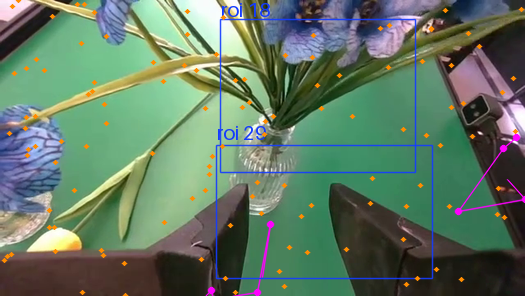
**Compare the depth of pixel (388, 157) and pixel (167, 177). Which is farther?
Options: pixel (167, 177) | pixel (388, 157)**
pixel (388, 157)

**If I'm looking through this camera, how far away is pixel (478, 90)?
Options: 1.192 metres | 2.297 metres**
2.297 metres

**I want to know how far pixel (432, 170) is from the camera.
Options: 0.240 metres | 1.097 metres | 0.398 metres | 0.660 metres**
0.398 metres

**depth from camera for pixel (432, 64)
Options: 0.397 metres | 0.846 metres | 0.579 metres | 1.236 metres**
0.579 metres

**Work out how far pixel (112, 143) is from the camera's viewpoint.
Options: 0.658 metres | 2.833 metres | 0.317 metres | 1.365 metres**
0.317 metres

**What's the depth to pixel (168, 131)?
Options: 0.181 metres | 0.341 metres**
0.341 metres

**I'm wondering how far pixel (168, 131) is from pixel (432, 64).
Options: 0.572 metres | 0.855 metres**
0.572 metres

